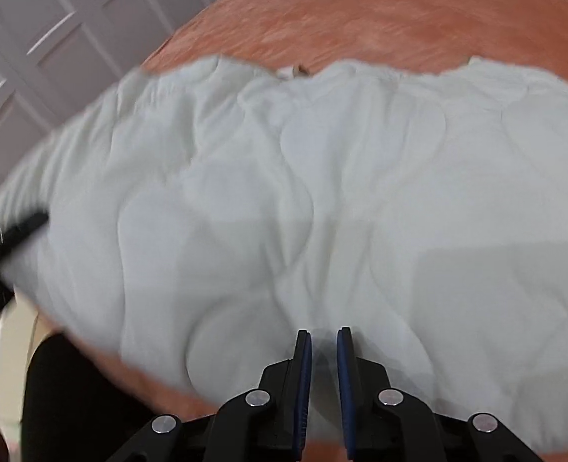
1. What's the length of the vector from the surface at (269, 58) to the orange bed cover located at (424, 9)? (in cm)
25 centimeters
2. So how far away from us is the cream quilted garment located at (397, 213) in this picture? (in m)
0.14 meters
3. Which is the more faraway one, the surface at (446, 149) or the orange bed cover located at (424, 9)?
the orange bed cover located at (424, 9)
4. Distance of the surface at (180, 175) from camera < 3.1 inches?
no
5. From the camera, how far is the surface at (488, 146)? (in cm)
14 centimeters
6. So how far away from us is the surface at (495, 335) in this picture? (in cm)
10 centimeters
